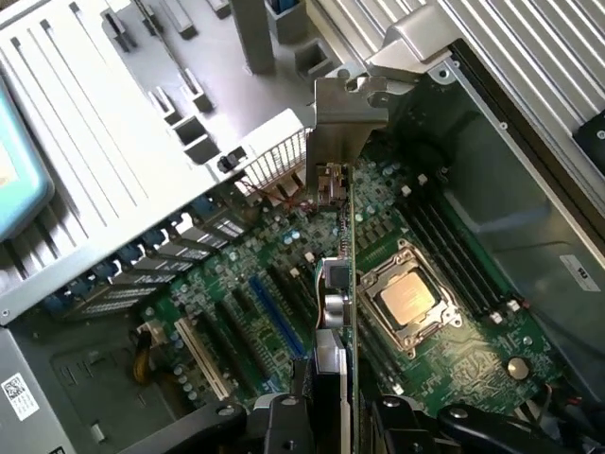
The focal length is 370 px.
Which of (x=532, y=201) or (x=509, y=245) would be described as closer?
(x=532, y=201)

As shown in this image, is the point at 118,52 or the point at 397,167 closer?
the point at 397,167

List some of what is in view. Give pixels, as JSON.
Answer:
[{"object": "bracket", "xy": [350, 113]}, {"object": "gpu", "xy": [347, 266]}]

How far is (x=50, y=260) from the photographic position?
399mm

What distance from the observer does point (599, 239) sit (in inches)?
8.73

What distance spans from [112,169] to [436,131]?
34.0 cm

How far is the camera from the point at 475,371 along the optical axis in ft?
1.165

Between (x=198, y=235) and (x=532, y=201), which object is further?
(x=198, y=235)

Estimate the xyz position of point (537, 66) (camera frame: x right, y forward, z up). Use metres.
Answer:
(0.266, 0.416, 0.186)

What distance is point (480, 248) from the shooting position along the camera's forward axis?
368 mm

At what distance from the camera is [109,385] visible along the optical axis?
281 millimetres

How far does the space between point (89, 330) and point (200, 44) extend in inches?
12.66

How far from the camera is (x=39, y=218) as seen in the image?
40.5cm

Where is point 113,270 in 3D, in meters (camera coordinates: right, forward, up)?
(-0.132, 0.260, -0.028)

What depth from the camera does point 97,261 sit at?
22.8 cm

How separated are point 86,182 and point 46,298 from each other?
0.201m

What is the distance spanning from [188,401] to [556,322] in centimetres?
34.8

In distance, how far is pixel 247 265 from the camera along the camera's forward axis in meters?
0.376
